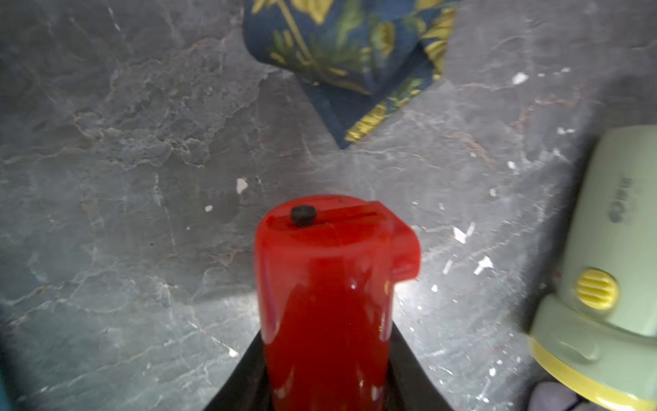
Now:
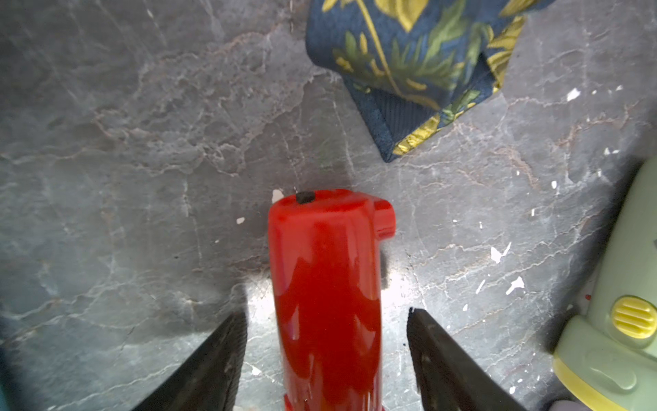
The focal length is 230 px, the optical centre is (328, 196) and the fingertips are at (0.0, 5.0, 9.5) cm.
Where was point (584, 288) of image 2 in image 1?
[556, 267]
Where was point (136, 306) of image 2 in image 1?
[117, 290]
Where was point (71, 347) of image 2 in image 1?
[59, 331]
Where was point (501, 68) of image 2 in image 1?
[439, 56]
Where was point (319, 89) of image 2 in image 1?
[273, 85]
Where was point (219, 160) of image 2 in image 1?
[186, 153]
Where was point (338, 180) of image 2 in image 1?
[298, 168]
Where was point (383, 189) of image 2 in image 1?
[342, 175]
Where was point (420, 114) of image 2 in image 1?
[367, 102]
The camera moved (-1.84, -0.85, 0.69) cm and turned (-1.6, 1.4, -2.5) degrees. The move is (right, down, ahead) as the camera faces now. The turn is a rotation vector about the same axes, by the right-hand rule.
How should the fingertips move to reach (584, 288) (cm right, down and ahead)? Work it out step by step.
Same point in image 1: (556, 267)
Lens distortion: small
With the camera's turn undone = (556, 267) rotated by (1.6, -1.4, 2.5) degrees = (540, 268)
Disparity in x = 540 - 584 = -44 px
Pixels from centre = 540 - 328 = 212 px
Depth = (focal length * move right - pixels from centre * move ahead) / disparity = (230 * (-1.84) - 212 * 0.69) / (-44) = (-423.2 - 146.28) / (-44) = -569.48 / (-44) = 12.9 cm
Right of the camera ~ 14.5 cm
Down from the camera ~ 4.9 cm
Offset = (right, down, depth) - fingertips = (14.5, 4.9, 12.9) - (0.0, 5.0, 9.5) = (14.5, -0.1, 3.4) cm
Between the fingers? no
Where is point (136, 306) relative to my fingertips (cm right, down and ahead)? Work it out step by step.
Same point in image 1: (117, 290)
Lens distortion: small
With the camera's turn undone = (117, 290) rotated by (1.6, -1.4, 2.5) degrees = (105, 275)
Disparity in x = 105 - 136 = -31 px
Pixels from centre = 105 - 328 = -223 px
Depth = (focal length * move right - pixels from centre * move ahead) / disparity = (230 * (-1.84) - (-223) * 0.69) / (-31) = (-423.2 - (-153.87)) / (-31) = -269.33 / (-31) = 8.7 cm
Right of the camera ~ -7.3 cm
Down from the camera ~ 3.9 cm
Offset = (right, down, depth) - fingertips = (-7.3, 3.9, 8.7) - (0.0, 5.0, 9.5) = (-7.3, -1.1, -0.8) cm
Between the fingers? no
